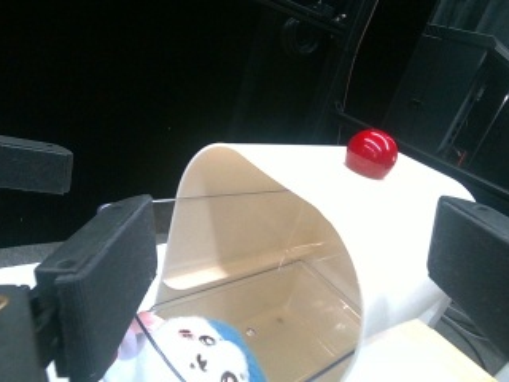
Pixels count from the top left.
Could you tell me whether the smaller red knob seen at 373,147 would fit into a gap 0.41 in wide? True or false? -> false
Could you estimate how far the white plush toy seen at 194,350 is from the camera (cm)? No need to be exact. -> roughly 14 cm
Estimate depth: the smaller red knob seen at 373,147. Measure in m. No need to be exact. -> roughly 0.17 m
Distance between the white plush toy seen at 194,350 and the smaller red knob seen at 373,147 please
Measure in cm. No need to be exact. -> roughly 13 cm
